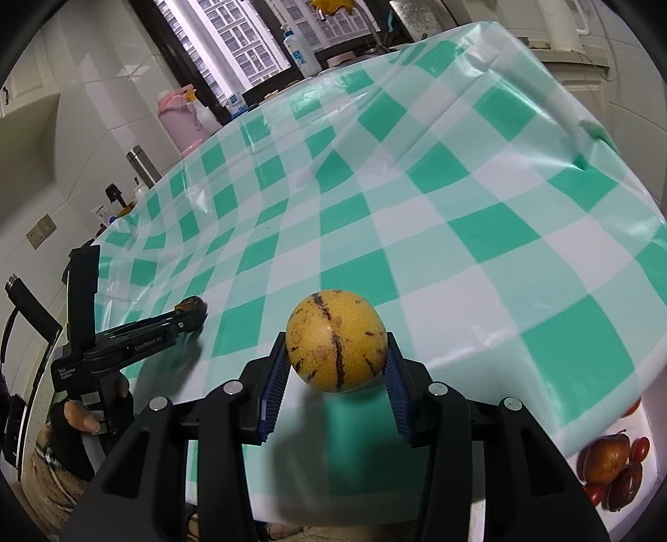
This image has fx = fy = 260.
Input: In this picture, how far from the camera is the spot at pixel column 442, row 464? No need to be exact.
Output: I'd say 0.04 m.
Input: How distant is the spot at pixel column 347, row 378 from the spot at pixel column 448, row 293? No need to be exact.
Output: Around 0.09 m, point to point.
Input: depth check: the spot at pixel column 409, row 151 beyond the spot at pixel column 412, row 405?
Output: yes
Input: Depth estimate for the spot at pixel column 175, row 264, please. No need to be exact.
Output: About 0.47 m.
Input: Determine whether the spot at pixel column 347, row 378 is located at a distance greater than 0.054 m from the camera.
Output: yes
